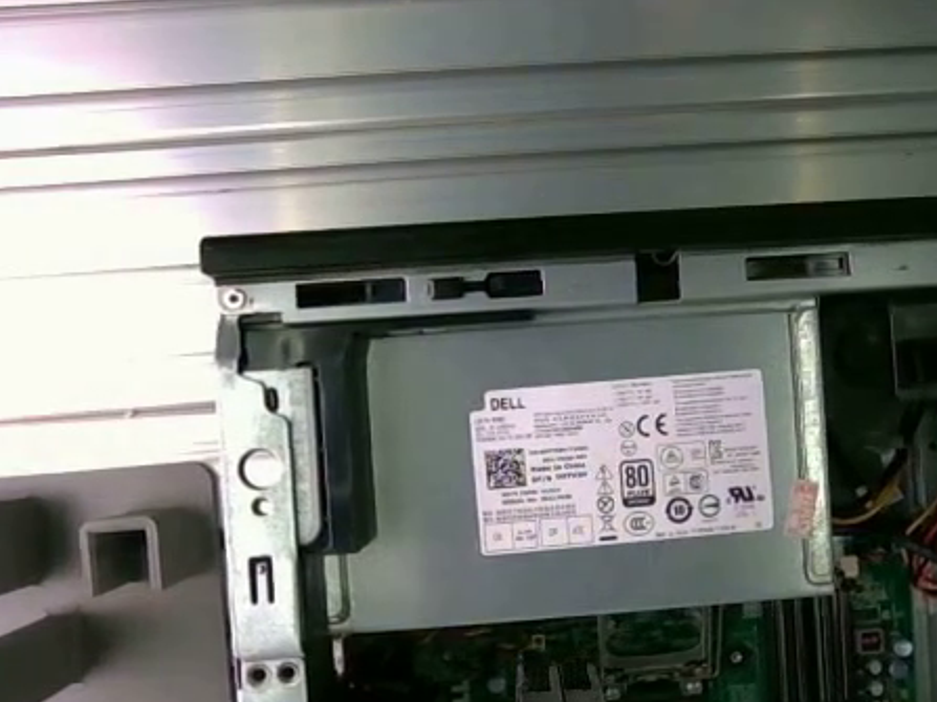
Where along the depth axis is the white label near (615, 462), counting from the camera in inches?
It's roughly 8.5 inches from the lens.
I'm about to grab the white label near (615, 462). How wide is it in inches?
Something like 1.6 inches.
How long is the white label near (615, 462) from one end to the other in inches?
Probably 3.0 inches.
